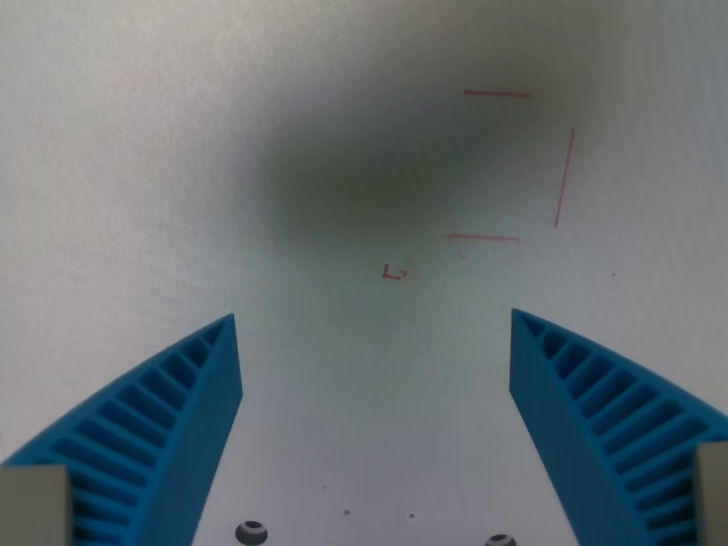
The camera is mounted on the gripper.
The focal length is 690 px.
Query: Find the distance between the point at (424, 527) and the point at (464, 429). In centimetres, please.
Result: About 7.9 cm apart.
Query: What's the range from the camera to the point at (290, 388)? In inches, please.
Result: Somewhere near 15.6 in.
